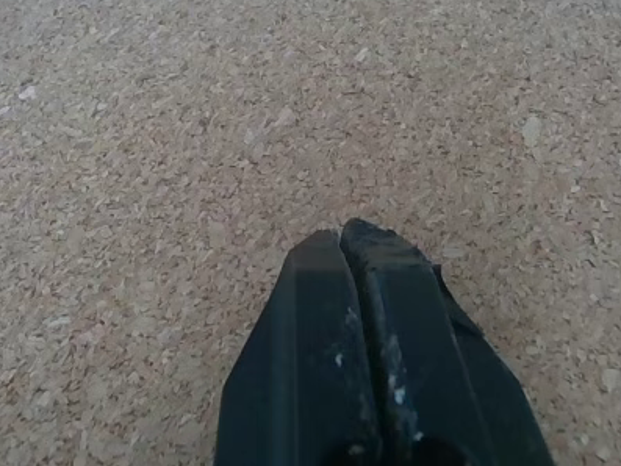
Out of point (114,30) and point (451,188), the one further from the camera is point (114,30).
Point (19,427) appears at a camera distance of 9.5 centimeters.
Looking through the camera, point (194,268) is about 10.9 centimeters away.
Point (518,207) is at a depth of 11.1 centimeters.
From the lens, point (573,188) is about 11.3 centimeters away.
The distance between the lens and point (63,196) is 12.0 centimeters.
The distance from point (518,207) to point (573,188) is 1.1 centimeters.
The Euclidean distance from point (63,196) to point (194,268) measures 3.4 centimeters.
